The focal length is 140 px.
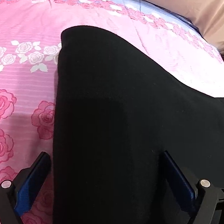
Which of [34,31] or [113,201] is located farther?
[34,31]

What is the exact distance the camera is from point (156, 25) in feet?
1.177

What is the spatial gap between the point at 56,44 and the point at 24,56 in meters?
0.049

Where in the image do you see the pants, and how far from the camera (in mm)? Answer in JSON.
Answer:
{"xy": [128, 102], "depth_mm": 126}

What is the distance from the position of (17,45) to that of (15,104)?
9.6 centimetres

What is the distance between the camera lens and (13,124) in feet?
0.354

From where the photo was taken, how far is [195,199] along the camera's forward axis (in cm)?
6.3

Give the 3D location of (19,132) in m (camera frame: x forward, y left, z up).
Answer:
(0.107, 0.079, -0.018)

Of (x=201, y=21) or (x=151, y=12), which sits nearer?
(x=151, y=12)

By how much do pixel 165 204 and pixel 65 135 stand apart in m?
0.100

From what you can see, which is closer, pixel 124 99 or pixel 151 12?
pixel 124 99

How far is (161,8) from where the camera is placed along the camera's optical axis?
1.492 ft

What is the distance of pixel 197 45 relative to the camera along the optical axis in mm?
447

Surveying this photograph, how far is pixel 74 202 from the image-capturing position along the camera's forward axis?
0.257 ft

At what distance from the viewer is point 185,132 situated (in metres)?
0.149

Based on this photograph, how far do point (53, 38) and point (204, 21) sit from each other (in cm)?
62.7

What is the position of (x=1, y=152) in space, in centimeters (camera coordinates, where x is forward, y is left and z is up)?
(9.2, 9.1, -3.4)

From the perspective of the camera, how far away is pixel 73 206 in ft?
0.254
